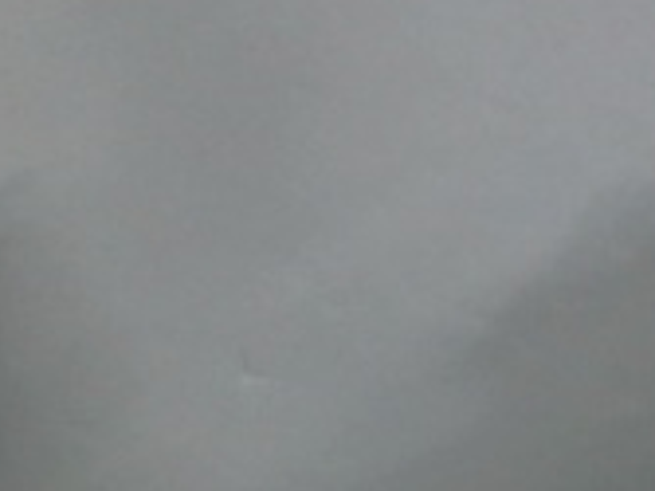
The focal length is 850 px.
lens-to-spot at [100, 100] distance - 106mm
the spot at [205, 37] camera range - 109mm
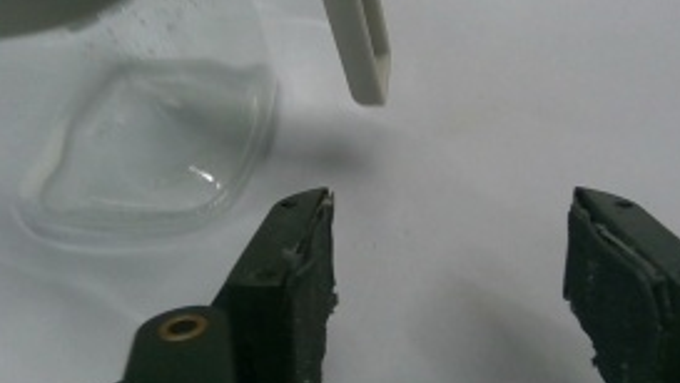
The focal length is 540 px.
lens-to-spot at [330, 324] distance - 133mm
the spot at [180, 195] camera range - 162mm
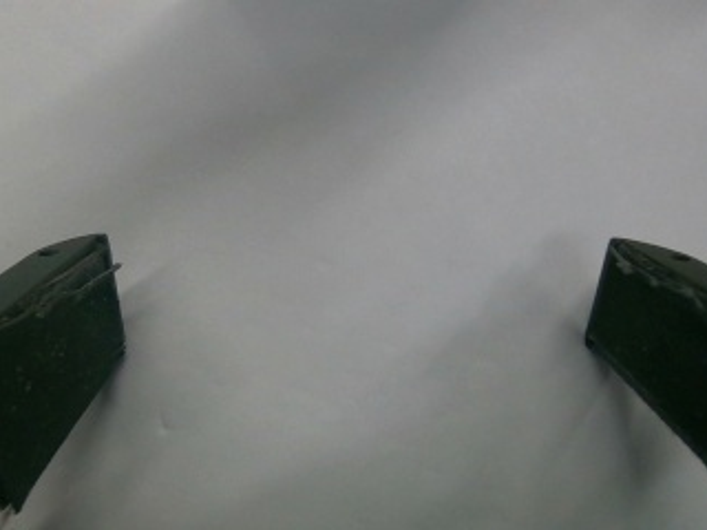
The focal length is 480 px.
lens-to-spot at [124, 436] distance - 87mm
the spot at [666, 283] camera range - 70mm
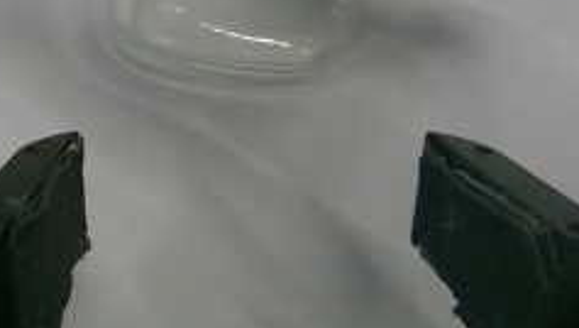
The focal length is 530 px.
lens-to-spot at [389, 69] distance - 152mm
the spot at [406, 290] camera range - 125mm
